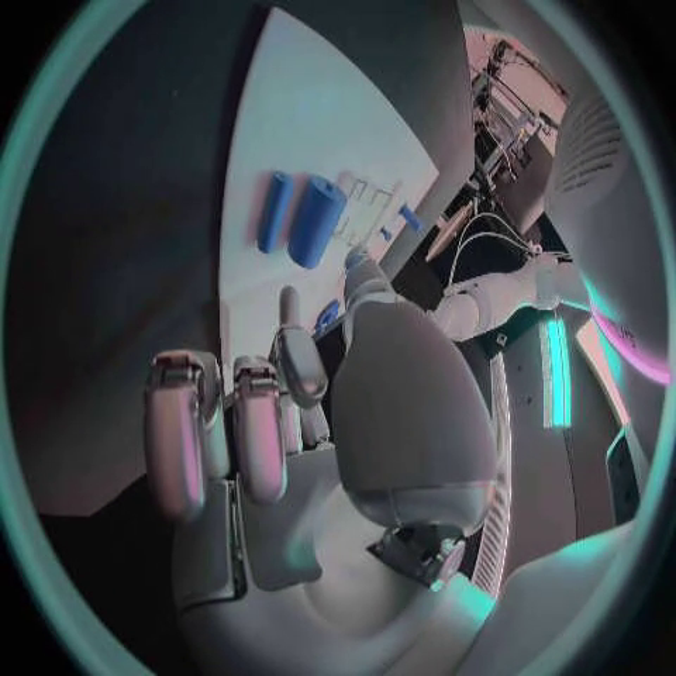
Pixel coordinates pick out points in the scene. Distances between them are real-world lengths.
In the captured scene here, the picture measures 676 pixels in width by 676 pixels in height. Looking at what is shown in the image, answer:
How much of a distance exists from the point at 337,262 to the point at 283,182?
181 mm

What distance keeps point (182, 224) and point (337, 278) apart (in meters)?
0.258

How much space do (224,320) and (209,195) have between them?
0.108 m

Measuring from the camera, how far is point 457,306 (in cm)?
35.9

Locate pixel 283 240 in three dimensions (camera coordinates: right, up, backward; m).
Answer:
(-0.045, 0.070, -0.159)

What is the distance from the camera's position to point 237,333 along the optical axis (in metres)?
0.204

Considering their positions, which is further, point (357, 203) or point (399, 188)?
point (399, 188)

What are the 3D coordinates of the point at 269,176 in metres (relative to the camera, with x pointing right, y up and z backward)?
(-0.042, 0.085, -0.105)

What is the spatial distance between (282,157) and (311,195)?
34 millimetres

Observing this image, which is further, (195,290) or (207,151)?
(195,290)

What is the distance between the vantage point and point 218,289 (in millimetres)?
141

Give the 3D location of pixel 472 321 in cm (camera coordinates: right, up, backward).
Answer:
(30.0, 2.7, -34.7)

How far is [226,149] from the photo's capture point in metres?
0.075

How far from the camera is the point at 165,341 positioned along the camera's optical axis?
0.410 ft

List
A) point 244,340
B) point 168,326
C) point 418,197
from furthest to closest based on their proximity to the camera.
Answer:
point 418,197 > point 244,340 > point 168,326

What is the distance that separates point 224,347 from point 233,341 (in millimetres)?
12

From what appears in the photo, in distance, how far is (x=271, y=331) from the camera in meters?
0.270

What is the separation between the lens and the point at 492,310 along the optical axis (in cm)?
33.7

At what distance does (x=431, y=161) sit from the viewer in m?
0.238

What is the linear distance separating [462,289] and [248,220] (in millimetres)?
444

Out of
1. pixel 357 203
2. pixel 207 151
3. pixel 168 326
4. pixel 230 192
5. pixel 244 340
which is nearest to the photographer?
pixel 207 151

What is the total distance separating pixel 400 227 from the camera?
1.208 ft
